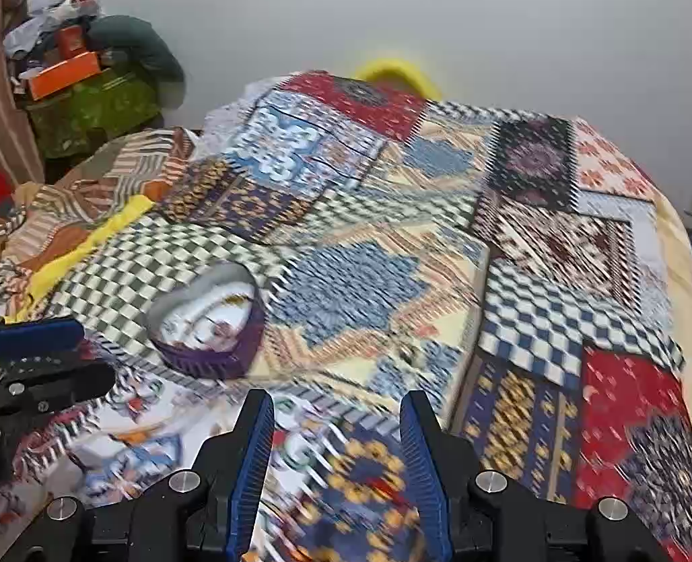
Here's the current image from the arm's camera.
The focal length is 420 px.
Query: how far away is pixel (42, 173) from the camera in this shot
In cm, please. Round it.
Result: 144
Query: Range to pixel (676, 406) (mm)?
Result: 238
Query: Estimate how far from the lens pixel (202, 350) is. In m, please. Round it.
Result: 0.28
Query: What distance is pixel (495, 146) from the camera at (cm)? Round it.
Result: 66
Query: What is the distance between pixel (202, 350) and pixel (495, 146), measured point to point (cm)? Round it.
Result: 60
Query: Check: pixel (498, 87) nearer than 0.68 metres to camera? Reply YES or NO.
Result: NO
